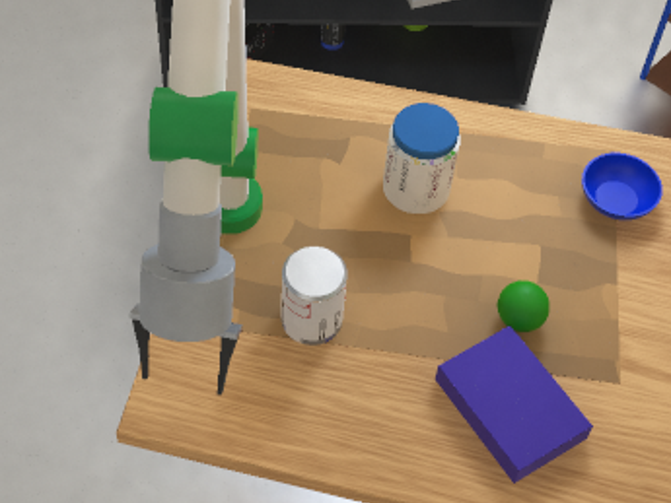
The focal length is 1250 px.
camera-to-box at column 512, row 402 distance: 1.43 meters.
the ball at column 524, row 305 → the bowl at column 621, row 185 length: 0.27 meters.
the jar at column 421, row 158 camera distance: 1.51 meters.
distance from camera to the ball at column 524, row 305: 1.48 meters.
the bowl at column 621, row 185 camera depth: 1.64 meters.
camera depth of the spot at column 543, row 319: 1.49 meters.
distance camera to the spot at column 306, row 305: 1.42 meters.
the spot at column 127, row 84 or the spot at column 446, row 397 nearer camera: The spot at column 446, row 397.
